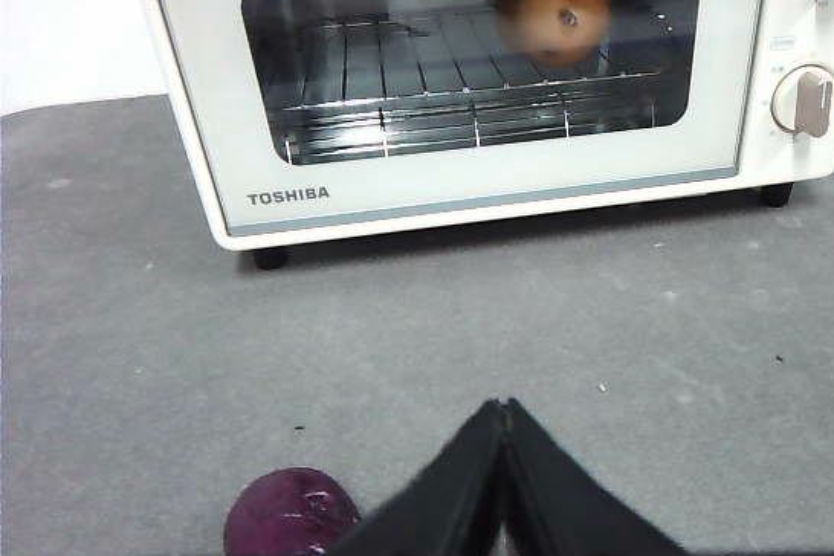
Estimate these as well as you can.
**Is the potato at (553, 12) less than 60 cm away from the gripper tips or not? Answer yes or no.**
Yes.

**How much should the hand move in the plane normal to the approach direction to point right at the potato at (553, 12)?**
Right: 2.5 cm; up: 7.5 cm.

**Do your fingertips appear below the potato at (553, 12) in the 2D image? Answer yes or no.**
Yes.

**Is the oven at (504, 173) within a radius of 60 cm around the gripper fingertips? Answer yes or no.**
Yes.

